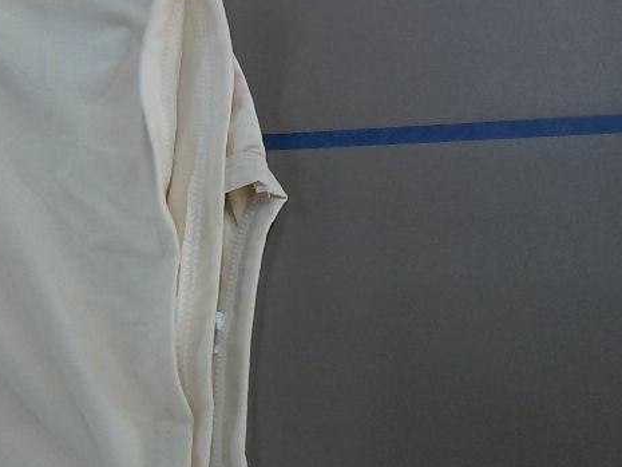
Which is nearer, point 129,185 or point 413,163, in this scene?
point 413,163

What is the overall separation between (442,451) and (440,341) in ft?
0.15

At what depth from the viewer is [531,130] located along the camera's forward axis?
0.30 metres

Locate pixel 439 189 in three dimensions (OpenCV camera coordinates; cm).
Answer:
(6.3, -2.2, 29.9)

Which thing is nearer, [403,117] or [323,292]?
[323,292]

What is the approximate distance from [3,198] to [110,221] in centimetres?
6.8

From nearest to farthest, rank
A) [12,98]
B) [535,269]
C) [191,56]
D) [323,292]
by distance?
[535,269]
[323,292]
[191,56]
[12,98]

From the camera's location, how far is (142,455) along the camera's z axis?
0.28m

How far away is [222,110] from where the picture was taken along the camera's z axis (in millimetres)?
332

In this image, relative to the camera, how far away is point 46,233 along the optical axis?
1.111 ft

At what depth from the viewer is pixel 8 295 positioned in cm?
33.1

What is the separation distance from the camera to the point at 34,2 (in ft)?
1.27

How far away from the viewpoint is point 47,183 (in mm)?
350

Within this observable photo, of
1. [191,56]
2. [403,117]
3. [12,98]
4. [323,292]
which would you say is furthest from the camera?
[12,98]

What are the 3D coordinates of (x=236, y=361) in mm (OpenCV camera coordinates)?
(-35, 60, 292)

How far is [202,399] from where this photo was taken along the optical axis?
28.5 centimetres

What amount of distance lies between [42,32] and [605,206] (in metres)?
0.33

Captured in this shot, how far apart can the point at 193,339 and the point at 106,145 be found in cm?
12.6

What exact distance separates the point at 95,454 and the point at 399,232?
6.93 inches

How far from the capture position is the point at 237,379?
0.29 metres

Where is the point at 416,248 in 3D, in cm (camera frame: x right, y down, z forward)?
(5.0, 0.7, 29.2)

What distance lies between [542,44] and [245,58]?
0.16 m

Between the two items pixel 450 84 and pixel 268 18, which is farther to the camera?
pixel 268 18
